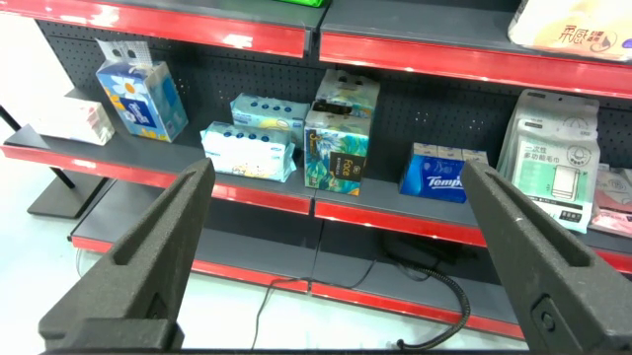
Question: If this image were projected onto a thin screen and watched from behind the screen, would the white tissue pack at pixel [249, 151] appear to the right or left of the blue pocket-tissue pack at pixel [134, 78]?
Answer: left

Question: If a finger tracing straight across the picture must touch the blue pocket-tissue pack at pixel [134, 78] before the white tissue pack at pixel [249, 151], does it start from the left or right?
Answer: left

